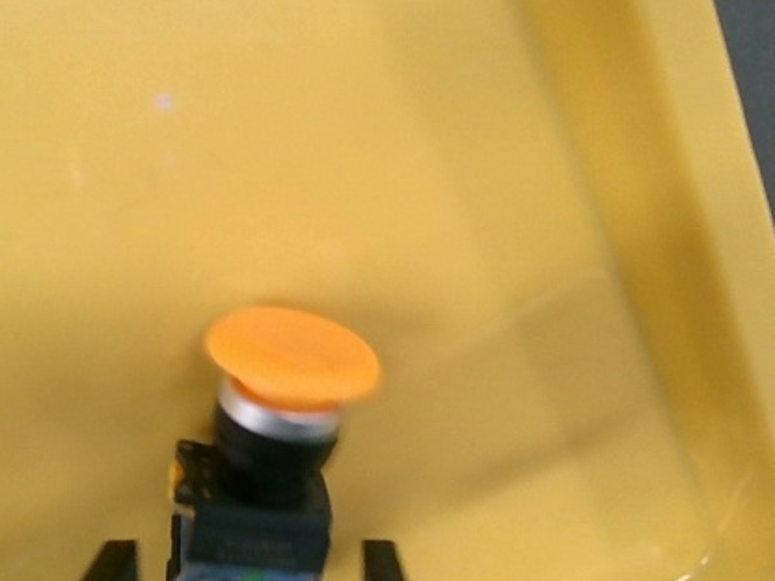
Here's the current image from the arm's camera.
Query: To protect a centred gripper from the yellow tray seen at column 45, row 127, on which side should a bumper pad go, left or right?
[1] right
[2] left
Result: 2
Query: In a vertically flipped version of this photo, is the yellow tray seen at column 45, row 127 on the right or left?
[1] left
[2] right
Result: 1
